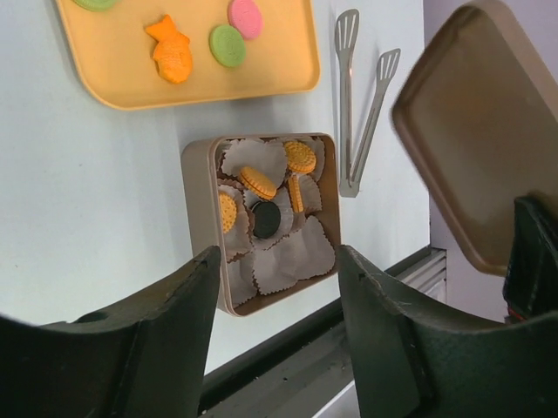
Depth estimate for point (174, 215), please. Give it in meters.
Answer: ~0.348 m
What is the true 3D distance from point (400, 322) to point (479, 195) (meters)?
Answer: ~0.240 m
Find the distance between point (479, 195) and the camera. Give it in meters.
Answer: ~0.267 m
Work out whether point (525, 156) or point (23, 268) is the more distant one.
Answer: point (23, 268)
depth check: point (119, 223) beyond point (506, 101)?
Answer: yes
